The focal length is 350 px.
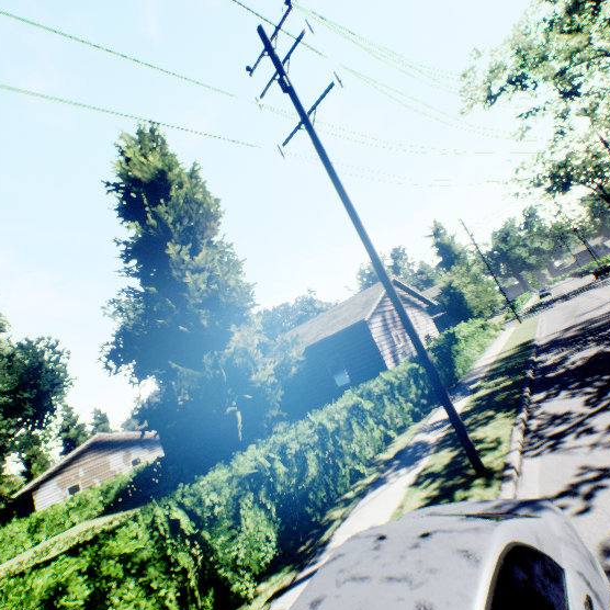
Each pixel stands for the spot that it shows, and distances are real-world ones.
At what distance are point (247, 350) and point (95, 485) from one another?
20031 millimetres

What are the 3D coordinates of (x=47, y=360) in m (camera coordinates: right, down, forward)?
(-27.69, 5.89, 36.73)

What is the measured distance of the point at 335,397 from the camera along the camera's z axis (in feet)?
60.4

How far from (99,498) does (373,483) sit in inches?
1043

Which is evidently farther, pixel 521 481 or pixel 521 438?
pixel 521 438

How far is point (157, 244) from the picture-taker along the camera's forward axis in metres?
17.5

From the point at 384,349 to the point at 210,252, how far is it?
33.5ft

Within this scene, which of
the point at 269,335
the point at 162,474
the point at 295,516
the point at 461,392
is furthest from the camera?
the point at 162,474

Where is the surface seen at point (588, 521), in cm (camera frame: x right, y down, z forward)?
(362, 276, 472)

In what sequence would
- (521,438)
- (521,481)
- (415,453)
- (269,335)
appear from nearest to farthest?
(521,481) < (521,438) < (415,453) < (269,335)

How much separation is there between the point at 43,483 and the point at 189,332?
74.6 feet

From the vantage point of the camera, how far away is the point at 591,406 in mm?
8316

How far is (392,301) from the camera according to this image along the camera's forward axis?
768 cm

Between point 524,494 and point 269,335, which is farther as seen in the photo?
point 269,335

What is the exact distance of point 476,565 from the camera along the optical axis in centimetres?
219

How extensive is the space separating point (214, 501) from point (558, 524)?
4997 mm

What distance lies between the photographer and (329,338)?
17.1 meters

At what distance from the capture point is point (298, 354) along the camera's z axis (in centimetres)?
1720

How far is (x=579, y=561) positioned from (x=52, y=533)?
32076 millimetres

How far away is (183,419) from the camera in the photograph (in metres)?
14.9

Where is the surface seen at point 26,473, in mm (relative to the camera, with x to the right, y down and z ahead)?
(-38315, 23083, 47258)

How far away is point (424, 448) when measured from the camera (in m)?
9.87

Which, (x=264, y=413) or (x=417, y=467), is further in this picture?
(x=264, y=413)
